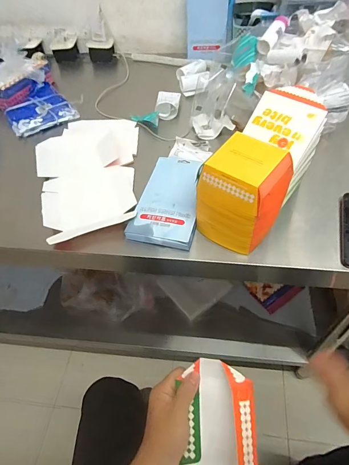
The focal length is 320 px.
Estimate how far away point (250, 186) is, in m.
0.457
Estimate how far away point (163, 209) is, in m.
0.596
